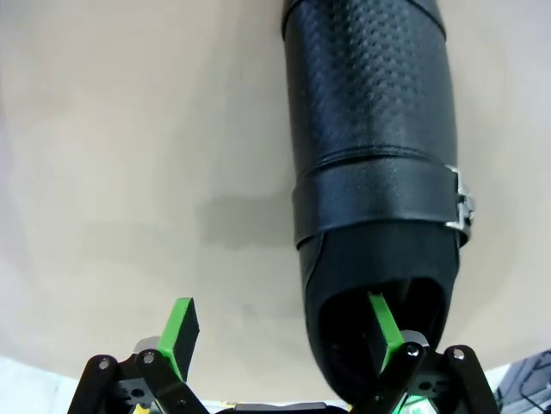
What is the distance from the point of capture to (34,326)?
28.5cm

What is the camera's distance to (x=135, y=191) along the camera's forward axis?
19.5 cm

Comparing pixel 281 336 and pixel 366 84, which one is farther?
pixel 281 336

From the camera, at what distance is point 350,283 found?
0.311 feet

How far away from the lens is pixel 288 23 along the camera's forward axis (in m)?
0.119

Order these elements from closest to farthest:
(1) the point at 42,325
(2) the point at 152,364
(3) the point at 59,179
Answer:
(2) the point at 152,364 < (3) the point at 59,179 < (1) the point at 42,325

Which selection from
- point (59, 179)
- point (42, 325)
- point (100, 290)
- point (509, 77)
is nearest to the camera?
point (509, 77)

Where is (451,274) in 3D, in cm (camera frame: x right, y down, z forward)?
(6.9, 2.4, 10.7)

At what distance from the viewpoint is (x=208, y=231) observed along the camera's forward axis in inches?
8.08

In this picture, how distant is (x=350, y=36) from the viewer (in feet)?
0.331

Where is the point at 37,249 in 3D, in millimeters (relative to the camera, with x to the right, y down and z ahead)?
(-220, 34, 229)

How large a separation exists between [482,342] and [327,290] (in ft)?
0.851

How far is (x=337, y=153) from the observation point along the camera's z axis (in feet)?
0.339

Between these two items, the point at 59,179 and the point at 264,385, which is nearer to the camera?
the point at 59,179

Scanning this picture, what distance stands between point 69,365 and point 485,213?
1.575 feet

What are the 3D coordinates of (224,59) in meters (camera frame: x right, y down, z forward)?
(-0.028, -0.084, 0.157)

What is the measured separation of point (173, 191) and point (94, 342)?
0.218 meters

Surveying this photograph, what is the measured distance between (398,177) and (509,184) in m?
0.145

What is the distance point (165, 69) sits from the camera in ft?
0.525

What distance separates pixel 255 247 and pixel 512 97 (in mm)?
200

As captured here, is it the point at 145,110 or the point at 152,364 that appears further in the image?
the point at 145,110

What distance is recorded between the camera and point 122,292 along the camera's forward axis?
23.9 centimetres

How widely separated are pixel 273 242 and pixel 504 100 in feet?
0.589
